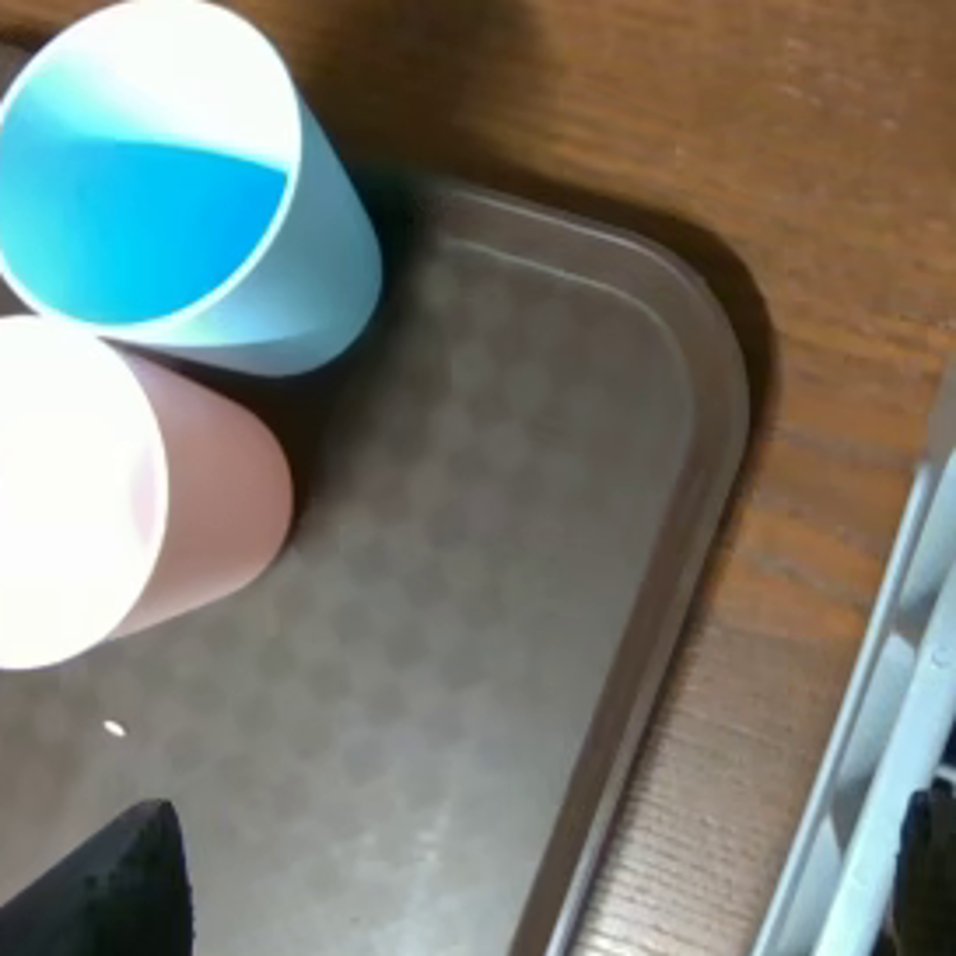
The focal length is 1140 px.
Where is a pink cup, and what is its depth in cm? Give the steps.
Position in the image: (78, 481)
Edges: (7, 320), (131, 632)
Apparent span = sqrt((131 - 7)^2 + (632 - 320)^2) = 336 px
Physical span: about 7.5 cm
Depth = focal length * physical span / apparent span = 1140 * 7.5 / 336 = 25.4 cm
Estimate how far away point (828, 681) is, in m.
0.291
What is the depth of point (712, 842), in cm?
29.6
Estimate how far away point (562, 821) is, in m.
0.302
